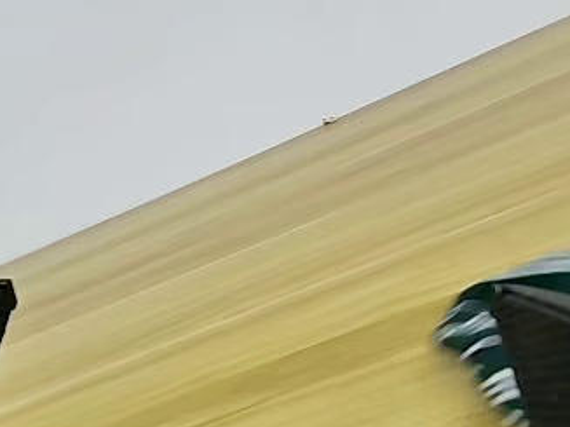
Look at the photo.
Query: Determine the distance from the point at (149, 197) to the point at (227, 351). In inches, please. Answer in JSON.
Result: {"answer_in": 18.0}
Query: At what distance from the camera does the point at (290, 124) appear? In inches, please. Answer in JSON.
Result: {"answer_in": 28.6}
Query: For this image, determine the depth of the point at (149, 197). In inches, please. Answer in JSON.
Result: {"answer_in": 29.1}
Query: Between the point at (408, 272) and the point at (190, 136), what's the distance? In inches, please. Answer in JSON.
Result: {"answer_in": 17.8}
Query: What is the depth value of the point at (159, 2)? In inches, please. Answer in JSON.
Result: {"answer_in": 25.5}
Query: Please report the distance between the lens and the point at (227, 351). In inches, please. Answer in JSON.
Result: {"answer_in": 12.9}
